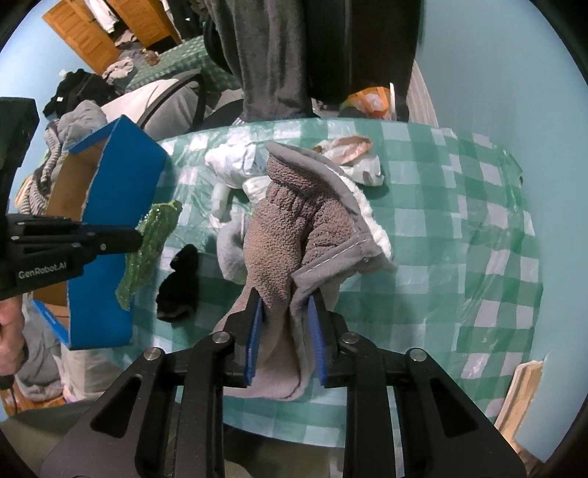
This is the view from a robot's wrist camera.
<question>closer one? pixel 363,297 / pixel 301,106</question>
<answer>pixel 363,297</answer>
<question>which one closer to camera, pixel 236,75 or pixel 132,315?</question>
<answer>pixel 132,315</answer>
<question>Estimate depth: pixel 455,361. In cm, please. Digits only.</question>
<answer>15.7</answer>
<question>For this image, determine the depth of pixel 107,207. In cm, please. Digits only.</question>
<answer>21.6</answer>
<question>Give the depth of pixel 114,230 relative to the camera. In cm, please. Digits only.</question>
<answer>13.6</answer>
